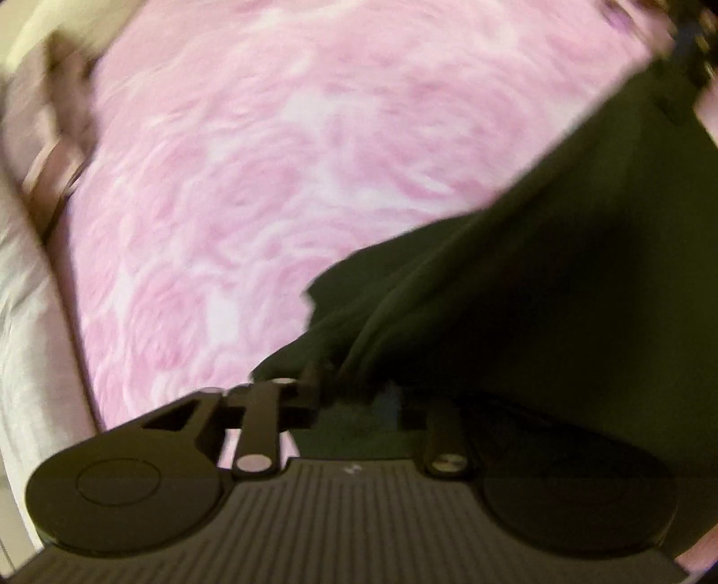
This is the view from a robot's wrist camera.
Input: Compare the depth of the point at column 337, row 222 and the point at column 257, row 42; which is closer to the camera?
Output: The point at column 337, row 222.
Input: From this vantage point, how far off is the point at column 290, row 26?
Output: 9.9 inches.
Input: Along the viewing direction, how far away is the point at column 197, row 337?
Output: 9.9 inches.
Input: camera to the point at column 426, row 136 distance pls
Output: 7.6 inches.
Input: At what distance from the camera does the point at column 183, row 325 appear?
Output: 10.2 inches.
